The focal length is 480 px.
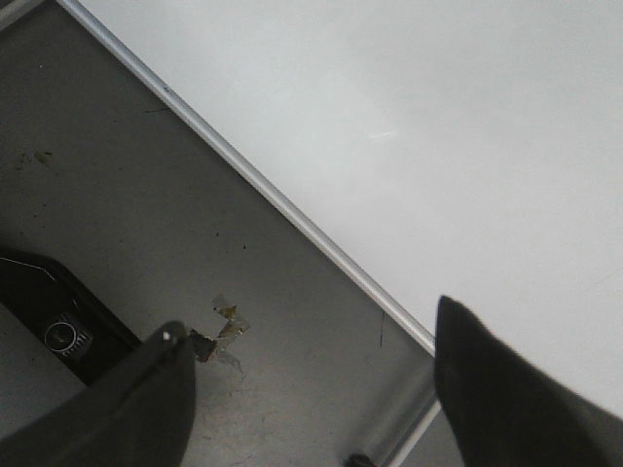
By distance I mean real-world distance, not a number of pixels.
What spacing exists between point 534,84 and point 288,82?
17.1 cm

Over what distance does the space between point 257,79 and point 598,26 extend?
0.229 metres

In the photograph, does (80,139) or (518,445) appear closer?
(518,445)

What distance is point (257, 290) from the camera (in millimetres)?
1067

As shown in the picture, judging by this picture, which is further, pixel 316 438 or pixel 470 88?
pixel 316 438

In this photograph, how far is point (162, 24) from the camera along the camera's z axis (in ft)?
1.305

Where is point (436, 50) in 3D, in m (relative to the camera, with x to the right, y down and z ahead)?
(0.080, -0.108, 0.302)

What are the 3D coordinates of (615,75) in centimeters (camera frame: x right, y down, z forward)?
(16.8, -8.0, 26.4)

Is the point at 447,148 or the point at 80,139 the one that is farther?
the point at 80,139

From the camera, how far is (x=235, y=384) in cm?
102.0

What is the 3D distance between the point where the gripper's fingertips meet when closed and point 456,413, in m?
0.033

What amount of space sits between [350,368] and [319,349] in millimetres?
82

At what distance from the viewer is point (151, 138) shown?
43.17 inches

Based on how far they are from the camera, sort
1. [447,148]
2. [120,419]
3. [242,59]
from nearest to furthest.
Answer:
[120,419] < [447,148] < [242,59]

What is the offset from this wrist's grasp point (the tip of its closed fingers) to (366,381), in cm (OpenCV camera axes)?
(12.6, 32.5, 95.9)

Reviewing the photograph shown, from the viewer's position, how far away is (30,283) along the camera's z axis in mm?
874

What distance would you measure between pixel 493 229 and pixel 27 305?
809 mm

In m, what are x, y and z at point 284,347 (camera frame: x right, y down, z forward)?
(-0.052, 0.276, 1.054)

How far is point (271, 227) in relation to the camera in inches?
43.52

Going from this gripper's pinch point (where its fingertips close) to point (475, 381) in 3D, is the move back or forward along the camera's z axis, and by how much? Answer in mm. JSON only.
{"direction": "back", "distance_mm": 25}

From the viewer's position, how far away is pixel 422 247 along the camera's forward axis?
1.255 feet

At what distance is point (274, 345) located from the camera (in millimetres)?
1051

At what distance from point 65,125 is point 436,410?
1.000 m

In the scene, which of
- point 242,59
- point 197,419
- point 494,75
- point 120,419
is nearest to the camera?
point 120,419

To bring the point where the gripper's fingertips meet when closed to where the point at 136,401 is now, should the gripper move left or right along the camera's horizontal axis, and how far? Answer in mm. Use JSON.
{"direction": "left", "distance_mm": 32}

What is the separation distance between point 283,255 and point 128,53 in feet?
2.328

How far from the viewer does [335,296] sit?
3.612ft
